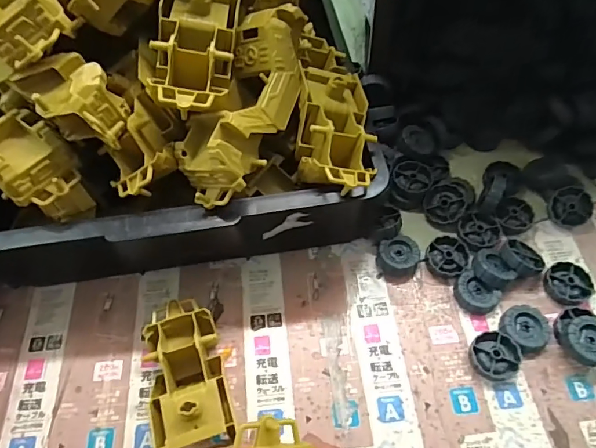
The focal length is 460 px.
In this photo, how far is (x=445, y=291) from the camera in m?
0.421

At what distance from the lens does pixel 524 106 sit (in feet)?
1.596

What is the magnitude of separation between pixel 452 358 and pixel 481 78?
0.294m

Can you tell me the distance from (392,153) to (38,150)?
1.042 feet

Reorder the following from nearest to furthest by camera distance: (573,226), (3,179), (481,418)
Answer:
(3,179), (481,418), (573,226)

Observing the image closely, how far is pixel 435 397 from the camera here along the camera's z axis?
371 mm

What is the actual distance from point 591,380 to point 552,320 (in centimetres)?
5.4

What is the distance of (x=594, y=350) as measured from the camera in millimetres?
367

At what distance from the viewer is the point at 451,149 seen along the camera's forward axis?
1.681 ft

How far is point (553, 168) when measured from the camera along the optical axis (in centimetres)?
46.9

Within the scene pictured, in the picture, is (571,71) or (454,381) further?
(571,71)

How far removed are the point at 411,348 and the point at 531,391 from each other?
9.8cm

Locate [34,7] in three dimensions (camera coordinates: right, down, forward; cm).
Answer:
(-16.8, -13.8, 29.4)

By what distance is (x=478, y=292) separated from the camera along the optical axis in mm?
411

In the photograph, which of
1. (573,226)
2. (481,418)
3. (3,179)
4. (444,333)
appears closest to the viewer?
(3,179)

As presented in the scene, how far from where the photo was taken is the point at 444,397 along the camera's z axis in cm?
37.1

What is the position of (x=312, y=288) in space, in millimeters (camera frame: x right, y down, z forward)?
(13, 60, 425)

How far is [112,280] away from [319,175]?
22.7 cm

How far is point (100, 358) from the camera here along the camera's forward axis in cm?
39.1

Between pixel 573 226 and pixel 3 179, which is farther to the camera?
pixel 573 226

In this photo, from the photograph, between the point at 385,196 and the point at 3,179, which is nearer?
the point at 3,179

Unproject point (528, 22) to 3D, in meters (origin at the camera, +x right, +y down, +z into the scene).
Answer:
(0.235, -0.205, 0.470)

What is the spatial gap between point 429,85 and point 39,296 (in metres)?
0.441
